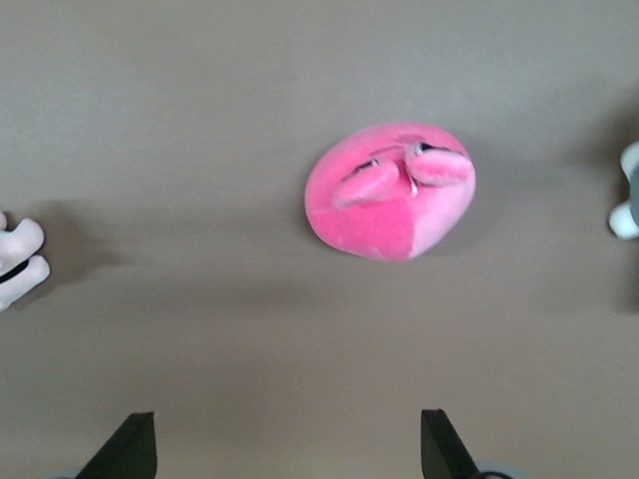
i need the depth for pixel (565, 333)
Measure in cm.
Answer: approximately 59cm
Please verify whether the lens is less than 30cm from pixel (55, 147).
Answer: no
How far apart are pixel (55, 147) and pixel (209, 150) in real space, point to point? Measure in cm.
Answer: approximately 22cm
